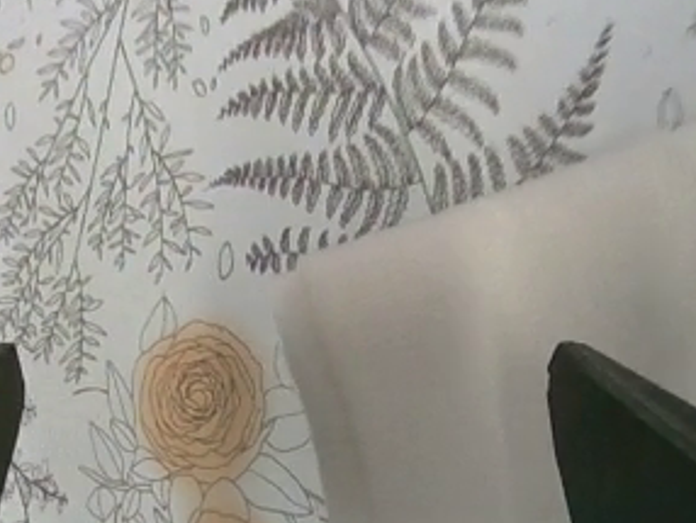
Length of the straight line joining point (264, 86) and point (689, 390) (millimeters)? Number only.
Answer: 123
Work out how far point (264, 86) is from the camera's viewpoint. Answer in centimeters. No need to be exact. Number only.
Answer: 24
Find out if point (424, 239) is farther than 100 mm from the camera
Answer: yep
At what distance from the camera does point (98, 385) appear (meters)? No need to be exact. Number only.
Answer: 0.25
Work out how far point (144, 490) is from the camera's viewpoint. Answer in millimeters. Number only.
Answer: 244
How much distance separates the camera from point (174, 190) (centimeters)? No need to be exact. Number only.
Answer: 25
